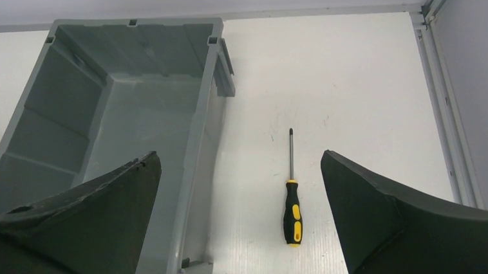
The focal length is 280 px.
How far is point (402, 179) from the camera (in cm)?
46.1
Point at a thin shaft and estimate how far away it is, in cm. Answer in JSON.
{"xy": [291, 164], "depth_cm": 48.8}
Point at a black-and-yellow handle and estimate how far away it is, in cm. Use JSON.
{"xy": [291, 217], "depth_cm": 43.2}
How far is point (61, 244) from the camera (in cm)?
6.9
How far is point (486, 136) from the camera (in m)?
0.451
